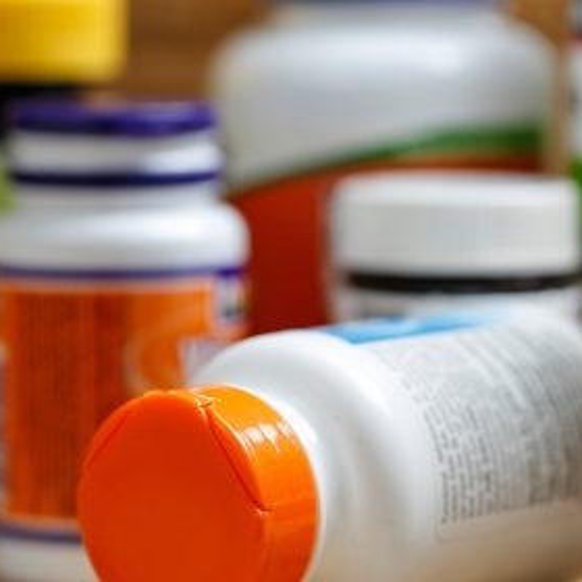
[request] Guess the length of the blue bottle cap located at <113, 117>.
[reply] 1.6 in
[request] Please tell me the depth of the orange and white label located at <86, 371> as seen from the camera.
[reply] 29.0 in
